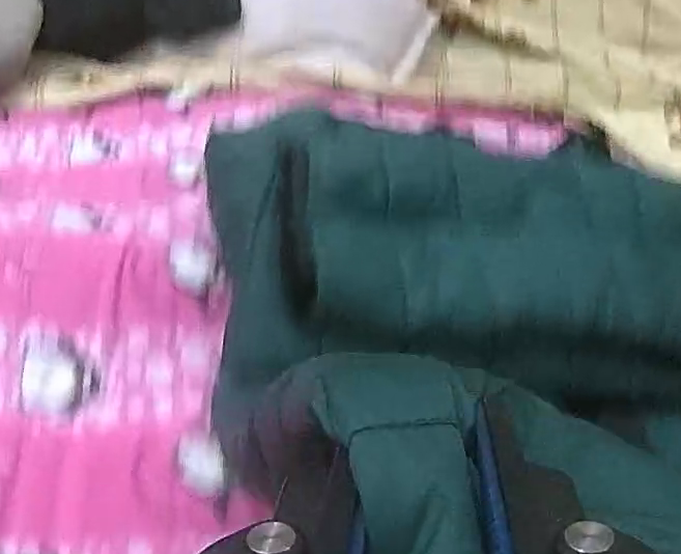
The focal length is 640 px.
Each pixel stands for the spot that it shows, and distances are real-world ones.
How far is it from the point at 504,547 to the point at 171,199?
1.435ft

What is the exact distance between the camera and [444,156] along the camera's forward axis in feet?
1.267

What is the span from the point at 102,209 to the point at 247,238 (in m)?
0.160

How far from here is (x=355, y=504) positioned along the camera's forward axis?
0.292 ft

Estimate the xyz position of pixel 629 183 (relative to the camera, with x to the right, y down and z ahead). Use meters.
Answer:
(0.206, -0.068, 0.421)

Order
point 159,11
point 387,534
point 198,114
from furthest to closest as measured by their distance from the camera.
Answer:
point 159,11 > point 198,114 > point 387,534

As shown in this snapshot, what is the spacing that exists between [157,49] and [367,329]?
560 mm

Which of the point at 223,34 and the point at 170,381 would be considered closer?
the point at 170,381

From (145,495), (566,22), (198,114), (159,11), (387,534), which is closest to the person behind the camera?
(387,534)

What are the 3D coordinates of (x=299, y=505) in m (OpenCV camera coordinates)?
(-0.007, 0.034, 0.090)

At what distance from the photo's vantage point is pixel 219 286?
0.403 metres

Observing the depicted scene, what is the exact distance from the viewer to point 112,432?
331mm

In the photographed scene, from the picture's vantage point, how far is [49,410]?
1.084 feet

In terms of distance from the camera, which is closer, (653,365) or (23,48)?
(653,365)

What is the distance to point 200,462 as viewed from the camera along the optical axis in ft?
1.074

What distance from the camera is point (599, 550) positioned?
72mm

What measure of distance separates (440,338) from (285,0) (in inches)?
23.95

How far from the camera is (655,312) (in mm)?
359

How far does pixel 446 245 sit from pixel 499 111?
13.79 inches

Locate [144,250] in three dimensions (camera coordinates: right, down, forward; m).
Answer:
(-0.130, -0.017, 0.407)

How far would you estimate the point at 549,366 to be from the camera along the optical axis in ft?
1.150

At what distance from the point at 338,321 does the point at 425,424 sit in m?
0.224

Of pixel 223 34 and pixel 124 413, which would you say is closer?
pixel 124 413
